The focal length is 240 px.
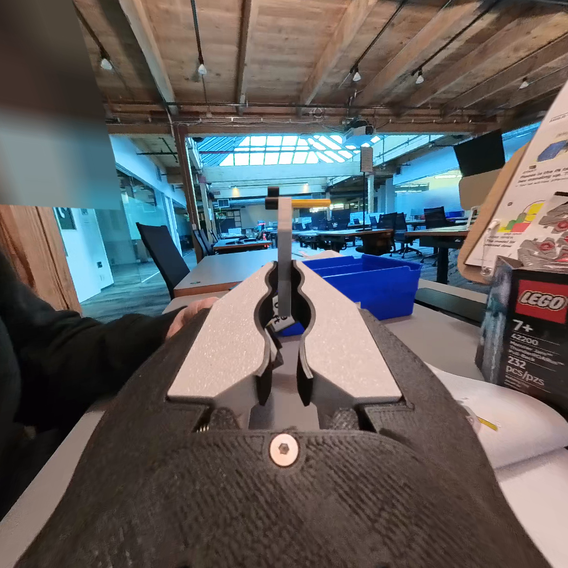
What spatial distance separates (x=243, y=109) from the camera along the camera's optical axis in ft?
15.024

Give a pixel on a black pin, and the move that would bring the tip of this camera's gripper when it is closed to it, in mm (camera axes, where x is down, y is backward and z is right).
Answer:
(272,199), offset (-37, 9, -7)

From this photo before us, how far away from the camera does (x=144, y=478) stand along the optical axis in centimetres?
4.5

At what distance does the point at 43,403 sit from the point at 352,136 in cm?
589.1

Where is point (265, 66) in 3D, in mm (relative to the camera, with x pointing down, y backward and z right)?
(-3432, -3754, -291)

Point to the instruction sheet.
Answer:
(528, 196)

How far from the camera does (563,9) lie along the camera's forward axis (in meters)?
2.956

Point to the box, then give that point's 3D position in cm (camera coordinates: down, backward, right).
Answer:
(537, 332), at (3.9, -19.5, 20.7)

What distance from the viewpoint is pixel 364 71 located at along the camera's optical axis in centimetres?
410.9

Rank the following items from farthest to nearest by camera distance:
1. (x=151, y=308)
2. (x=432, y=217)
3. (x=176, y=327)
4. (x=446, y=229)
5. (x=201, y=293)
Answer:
(x=432, y=217) > (x=151, y=308) > (x=446, y=229) > (x=201, y=293) > (x=176, y=327)

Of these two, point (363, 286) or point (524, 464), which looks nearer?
point (524, 464)

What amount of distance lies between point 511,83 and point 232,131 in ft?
17.105

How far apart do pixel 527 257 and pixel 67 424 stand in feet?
1.986

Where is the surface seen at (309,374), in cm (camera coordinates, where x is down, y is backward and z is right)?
(2.7, -7.0, 0.8)

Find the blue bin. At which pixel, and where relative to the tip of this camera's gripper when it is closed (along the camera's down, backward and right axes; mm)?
(384, 285), offset (18, -284, 184)

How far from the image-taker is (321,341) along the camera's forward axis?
80 mm

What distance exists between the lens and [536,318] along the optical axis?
0.194 m

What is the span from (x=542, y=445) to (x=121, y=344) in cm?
40.8

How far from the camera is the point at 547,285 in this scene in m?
0.185

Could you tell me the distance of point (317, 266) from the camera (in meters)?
0.622

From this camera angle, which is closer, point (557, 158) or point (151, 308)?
point (557, 158)

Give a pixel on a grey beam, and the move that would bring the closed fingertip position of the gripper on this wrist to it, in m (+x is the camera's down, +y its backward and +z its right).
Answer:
(284,245), offset (-0.007, 0.019, 0.000)

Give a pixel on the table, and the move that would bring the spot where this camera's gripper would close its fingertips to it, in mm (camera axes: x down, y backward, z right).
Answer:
(430, 332), offset (95, -246, 245)
